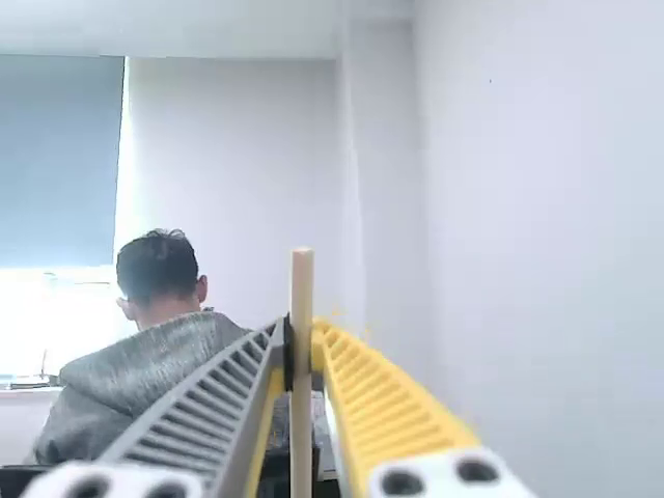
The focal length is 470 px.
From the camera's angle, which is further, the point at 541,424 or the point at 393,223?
the point at 393,223

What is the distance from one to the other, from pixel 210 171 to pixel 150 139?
0.263m

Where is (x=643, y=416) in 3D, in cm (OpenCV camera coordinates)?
(50.2, 26.9, 73.1)

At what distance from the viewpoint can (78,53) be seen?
6.018ft

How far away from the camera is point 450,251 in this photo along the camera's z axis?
1.320 metres

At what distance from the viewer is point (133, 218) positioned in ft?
5.854

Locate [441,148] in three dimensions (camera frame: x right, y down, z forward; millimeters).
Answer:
(351, -274, 1373)

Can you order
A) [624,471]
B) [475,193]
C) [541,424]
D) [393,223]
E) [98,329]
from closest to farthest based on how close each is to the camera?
[624,471]
[541,424]
[475,193]
[393,223]
[98,329]

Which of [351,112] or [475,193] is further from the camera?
[351,112]

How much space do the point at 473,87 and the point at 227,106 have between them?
1.003m

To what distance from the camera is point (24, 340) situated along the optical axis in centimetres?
178.1

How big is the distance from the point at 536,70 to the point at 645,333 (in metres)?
0.552

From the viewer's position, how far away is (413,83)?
5.263 ft

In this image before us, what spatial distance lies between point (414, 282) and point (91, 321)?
1214 mm

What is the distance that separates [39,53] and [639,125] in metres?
2.011

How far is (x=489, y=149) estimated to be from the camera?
3.720ft

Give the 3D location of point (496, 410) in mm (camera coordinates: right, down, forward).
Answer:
(415, 394, 1118)

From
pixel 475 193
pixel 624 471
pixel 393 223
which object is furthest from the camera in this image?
pixel 393 223

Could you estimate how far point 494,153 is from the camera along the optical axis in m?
1.114

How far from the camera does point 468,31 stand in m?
1.238

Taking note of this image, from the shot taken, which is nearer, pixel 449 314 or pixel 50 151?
pixel 449 314

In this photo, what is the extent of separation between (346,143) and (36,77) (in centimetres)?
124.7

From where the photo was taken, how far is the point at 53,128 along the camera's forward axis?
182.0 cm
